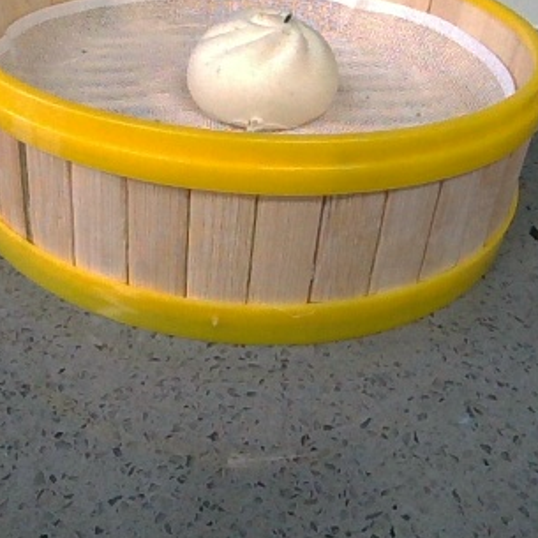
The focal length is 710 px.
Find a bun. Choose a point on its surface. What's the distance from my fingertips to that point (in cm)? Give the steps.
Where the fingertips would meet: pixel (251, 347), depth: about 10.2 cm
Bun: pixel (263, 69), depth: about 25.8 cm
Forward = object depth - fingertip depth = 25.8 - 10.2 = 15.6 cm
Right of the fingertips: about 1.8 cm
Down from the fingertips: about -6.9 cm
Total distance = sqrt(forward^2 + right^2 + down^2) = sqrt(15.6^2 + 1.8^2 + (-6.9)^2) = 17.2 cm
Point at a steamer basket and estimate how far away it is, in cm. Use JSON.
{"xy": [244, 242], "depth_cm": 18.9}
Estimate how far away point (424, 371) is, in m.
0.202
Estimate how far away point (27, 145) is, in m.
0.198
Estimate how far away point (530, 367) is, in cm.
20.5
